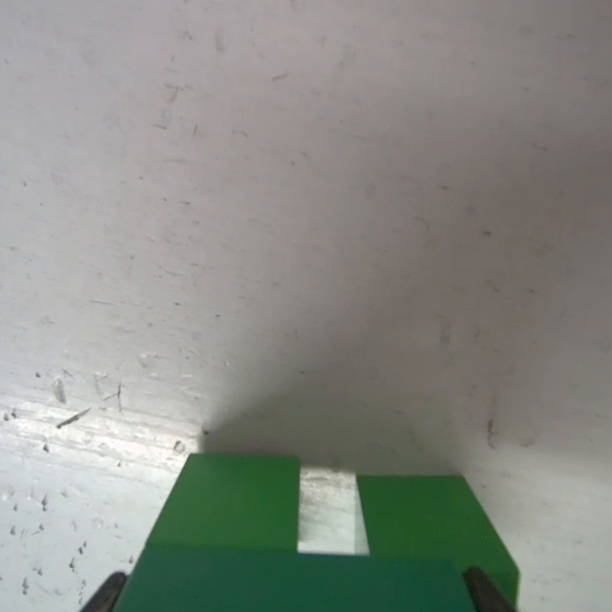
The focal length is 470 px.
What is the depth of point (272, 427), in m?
0.135
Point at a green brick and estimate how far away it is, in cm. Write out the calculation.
Location: (427, 519)
Opposite edges: (359, 497), (503, 545)
Size in pixels = √((503 − 359)² + (545 − 497)²) = 152 px
Actual size ≈ 3.5 cm
Depth = focal length × actual size ÷ size in pixels = 470 × 3.5 ÷ 152 = 10.8 cm
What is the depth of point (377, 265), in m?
0.125
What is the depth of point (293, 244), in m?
0.123
